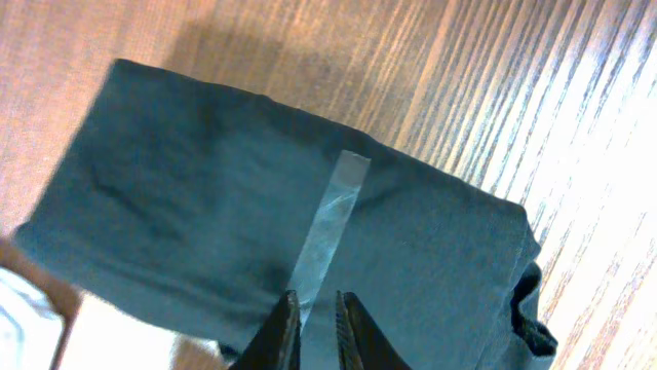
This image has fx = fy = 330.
- How far is it from the spot at pixel (184, 39) over to the spot at pixel (403, 251)? Answer in cm.
- roughly 16.5 cm
- Estimate depth: the spot at pixel (549, 126). Answer in cm.
- roughly 16.3 cm
- I'd like the distance from the camera to the spot at pixel (252, 313). Answer in cm.
- roughly 13.3 cm
